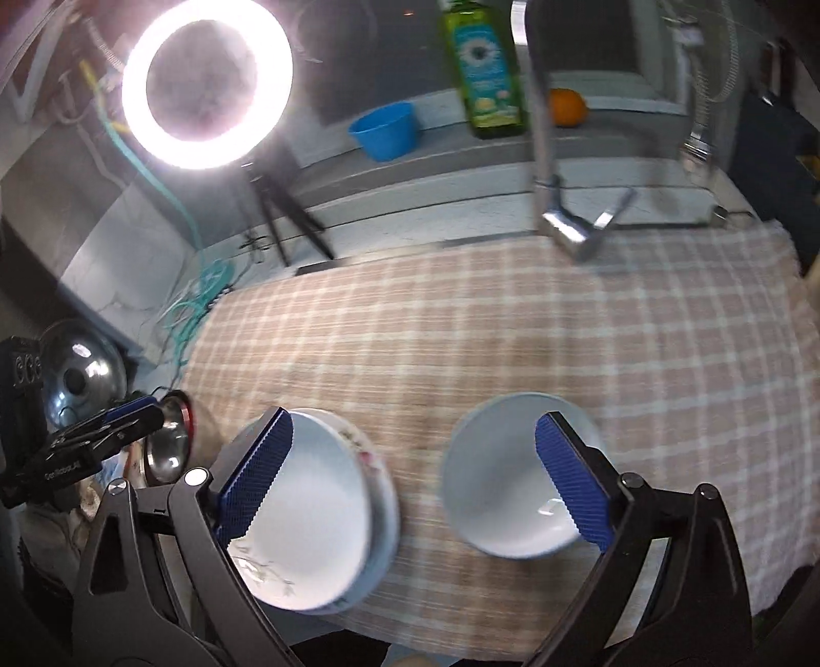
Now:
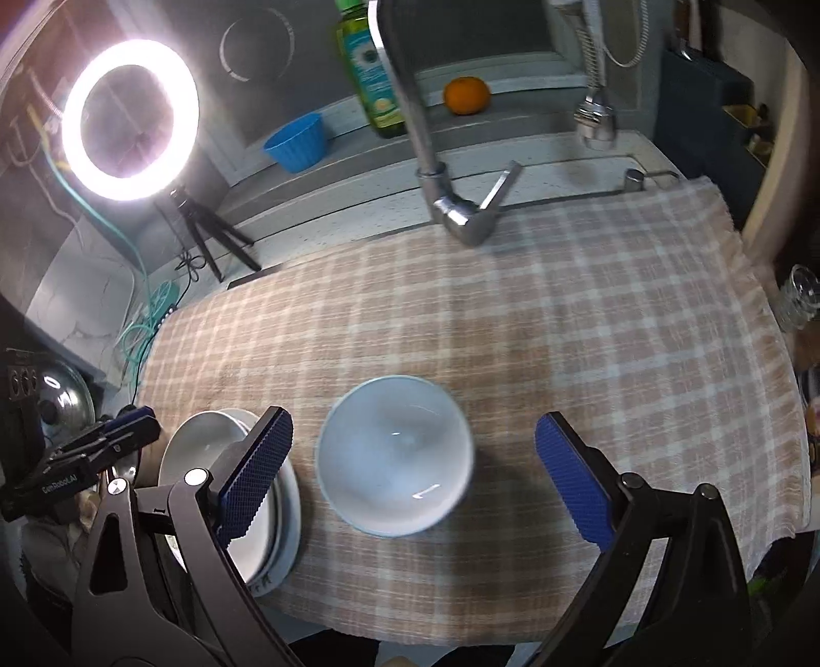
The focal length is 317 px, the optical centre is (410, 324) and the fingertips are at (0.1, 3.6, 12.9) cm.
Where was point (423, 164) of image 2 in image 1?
[541, 174]
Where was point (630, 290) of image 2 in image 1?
[717, 325]
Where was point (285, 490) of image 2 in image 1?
[381, 504]
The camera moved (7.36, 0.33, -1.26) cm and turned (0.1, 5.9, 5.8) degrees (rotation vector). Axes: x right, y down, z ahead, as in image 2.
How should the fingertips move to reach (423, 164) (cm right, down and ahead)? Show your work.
Same point in image 1: (541, 174)
Lens distortion: too large to triangulate
Depth by eye ≈ 29.4 cm
Right of the camera ≈ 1.3 cm
Down from the camera ≈ -16.3 cm
From the fingertips = (right, down, depth) − fingertips = (1.3, -16.3, 29.4) − (0.1, 3.6, 12.9) = (1.2, -19.9, 16.5) cm
Would the fingertips close on that exact spot? no
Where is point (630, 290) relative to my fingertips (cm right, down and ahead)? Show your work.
Same point in image 1: (717, 325)
Lens distortion: too large to triangulate
Depth by eye ≈ 24.3 cm
Right of the camera ≈ 20.6 cm
Down from the camera ≈ -3.2 cm
From the fingertips = (right, down, depth) − fingertips = (20.6, -3.2, 24.3) − (0.1, 3.6, 12.9) = (20.5, -6.8, 11.4) cm
Would the fingertips close on that exact spot? no
